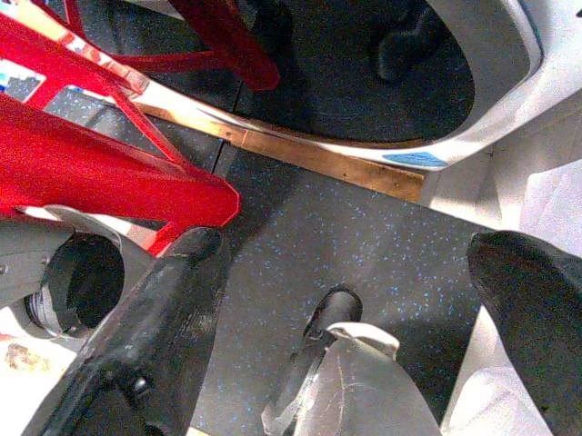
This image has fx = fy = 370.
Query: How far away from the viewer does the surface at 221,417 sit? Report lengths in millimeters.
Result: Approximately 634 millimeters
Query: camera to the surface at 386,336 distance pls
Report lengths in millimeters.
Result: Approximately 274 millimeters
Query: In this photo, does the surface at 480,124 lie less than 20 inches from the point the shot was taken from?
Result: Yes
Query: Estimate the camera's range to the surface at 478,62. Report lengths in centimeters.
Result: Approximately 22 centimeters
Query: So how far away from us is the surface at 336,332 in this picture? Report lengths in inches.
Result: Approximately 11 inches
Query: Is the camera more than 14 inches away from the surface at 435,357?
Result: Yes
